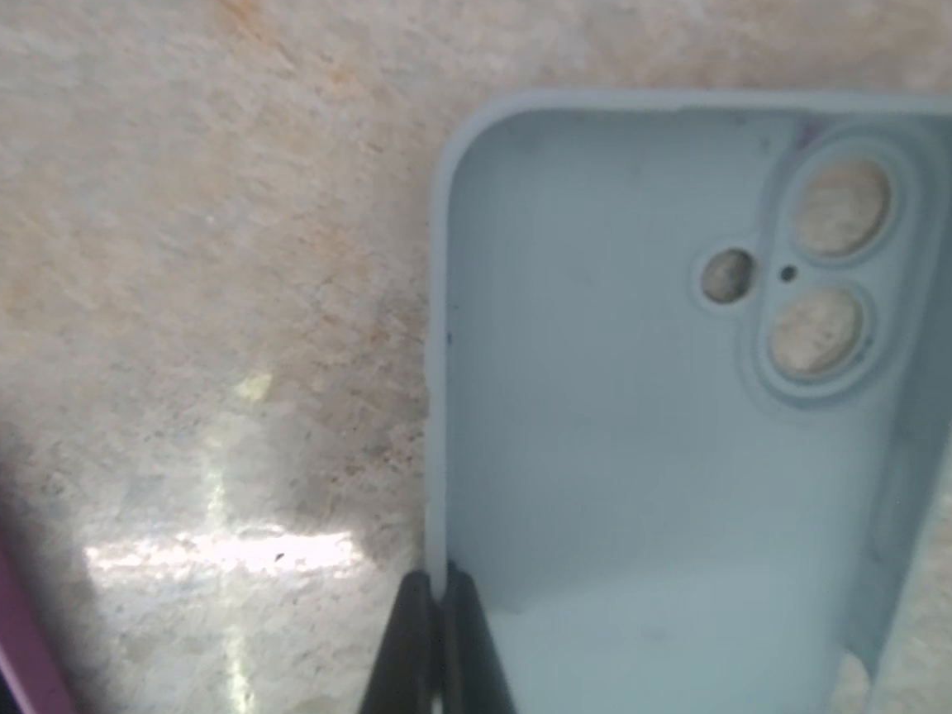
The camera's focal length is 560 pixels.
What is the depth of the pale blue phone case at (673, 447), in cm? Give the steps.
Physical span ≈ 8.7 cm
Edge pixels: (429, 405), (934, 492)
Span in the image = √((934 - 429)² + (492 - 405)²) = 512 px
Depth = focal length × physical span / span in the image = 560 × 8.7 / 512 = 9.5 cm
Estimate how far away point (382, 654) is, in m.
0.07
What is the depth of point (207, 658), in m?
0.10
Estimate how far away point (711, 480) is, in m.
0.09
